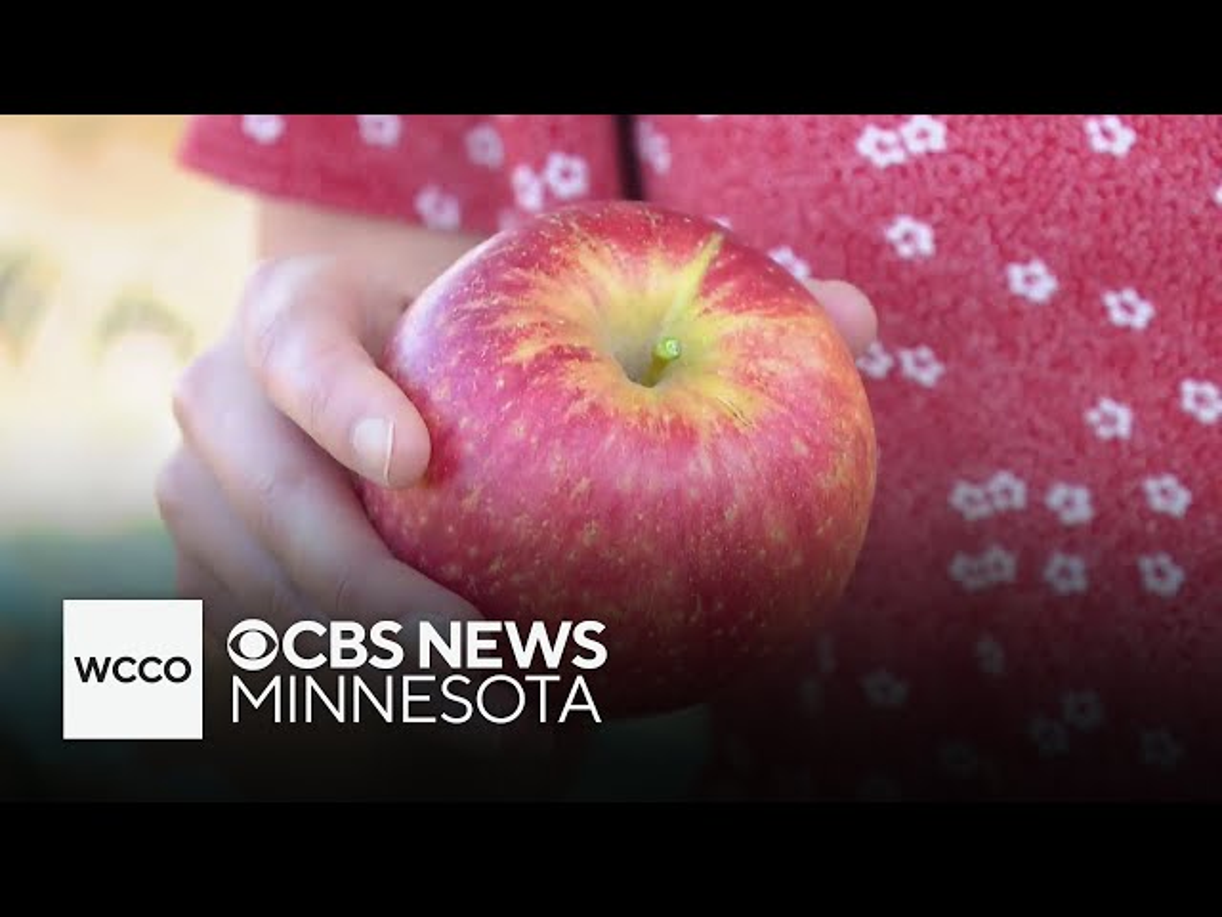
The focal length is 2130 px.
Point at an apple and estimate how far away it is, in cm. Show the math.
Pixel: (634, 447)
Edges: (455, 264), (818, 627)
Span in pixels = sqrt((818 - 455)^2 + (627 - 264)^2) = 513 px
Real span ≈ 8.4 cm
Depth = focal length * real span / span in pixels = 2130 * 8.4 / 513 = 34.9 cm
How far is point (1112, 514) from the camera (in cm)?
42.4
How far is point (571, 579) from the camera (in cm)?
34.3
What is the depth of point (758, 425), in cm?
34.6
